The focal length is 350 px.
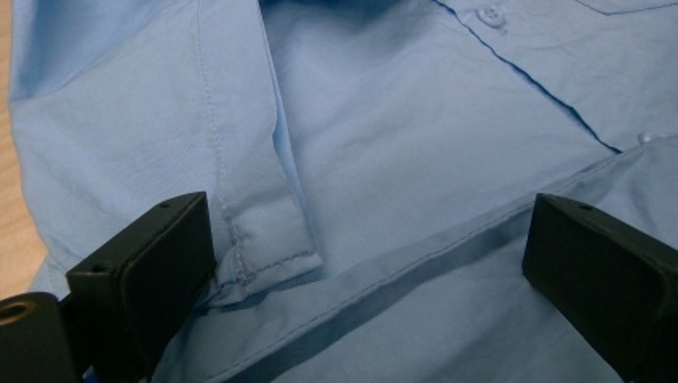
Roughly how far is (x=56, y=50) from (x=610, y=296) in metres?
0.188

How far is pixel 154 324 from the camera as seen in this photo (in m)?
0.067

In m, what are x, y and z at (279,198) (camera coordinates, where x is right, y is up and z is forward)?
(-0.017, -0.002, 0.097)

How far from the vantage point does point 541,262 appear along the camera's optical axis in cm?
8.4

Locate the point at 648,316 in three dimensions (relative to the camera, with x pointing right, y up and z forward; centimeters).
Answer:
(5.4, -2.2, 6.0)

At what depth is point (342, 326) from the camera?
8.8cm

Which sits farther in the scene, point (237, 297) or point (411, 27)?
point (411, 27)

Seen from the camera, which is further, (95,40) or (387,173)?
(95,40)

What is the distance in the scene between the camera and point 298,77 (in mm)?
131

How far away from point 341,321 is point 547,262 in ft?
0.170

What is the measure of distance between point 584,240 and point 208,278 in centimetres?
8.7

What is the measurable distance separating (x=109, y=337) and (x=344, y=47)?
0.124 m

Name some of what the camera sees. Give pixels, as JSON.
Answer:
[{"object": "sleeve cuff", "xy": [272, 240]}]

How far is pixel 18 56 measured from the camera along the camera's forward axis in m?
0.123

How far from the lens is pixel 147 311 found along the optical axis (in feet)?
0.215

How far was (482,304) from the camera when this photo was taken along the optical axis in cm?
8.9

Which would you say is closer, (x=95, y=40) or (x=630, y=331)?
(x=630, y=331)

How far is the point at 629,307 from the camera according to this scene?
0.208 ft
